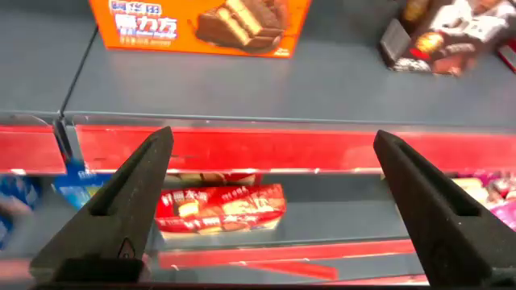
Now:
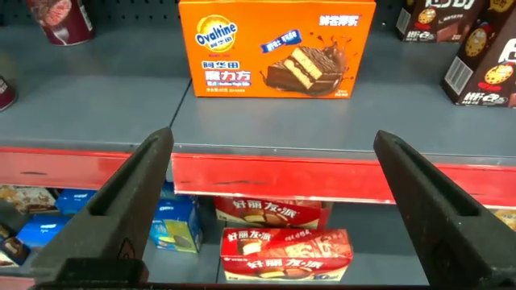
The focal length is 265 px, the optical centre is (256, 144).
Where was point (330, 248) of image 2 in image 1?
[265, 203]
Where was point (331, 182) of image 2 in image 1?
[269, 153]
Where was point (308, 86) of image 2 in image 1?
[245, 42]
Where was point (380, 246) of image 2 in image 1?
[310, 194]
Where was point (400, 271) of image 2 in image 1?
[325, 215]
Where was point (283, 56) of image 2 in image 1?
[217, 3]
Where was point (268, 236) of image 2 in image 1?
[204, 195]
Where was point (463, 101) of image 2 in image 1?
[395, 65]
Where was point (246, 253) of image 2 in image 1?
[182, 214]
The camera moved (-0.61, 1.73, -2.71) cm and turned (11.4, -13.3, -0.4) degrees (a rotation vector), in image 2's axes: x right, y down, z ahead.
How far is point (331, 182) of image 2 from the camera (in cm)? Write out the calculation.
In image 1: (269, 153)
Lens distortion: small
Corrected for the turn = (269, 153) rotated by (-11.4, 13.3, 0.4) degrees = (334, 209)
Parallax in y = 209 - 182 = 27 px
Pixels from centre = 209 - 144 = 65 px
Depth = (focal length * move down - pixels from centre * move ahead) / parallax = (265 * 1.73 - 65 * (-2.71)) / 27 = (458.45 - (-176.15)) / 27 = 634.6 / 27 = 23.5 cm
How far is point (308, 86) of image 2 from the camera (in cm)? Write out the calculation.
In image 1: (245, 42)
Lens distortion: small
Corrected for the turn = (245, 42) rotated by (-11.4, 13.3, 0.4) degrees = (307, 98)
Parallax in y = 98 - 86 = 12 px
Pixels from centre = 98 - 144 = -46 px
Depth = (focal length * move down - pixels from centre * move ahead) / parallax = (265 * 1.73 - (-46) * (-2.71)) / 12 = (458.45 - 124.66) / 12 = 333.79 / 12 = 27.8 cm
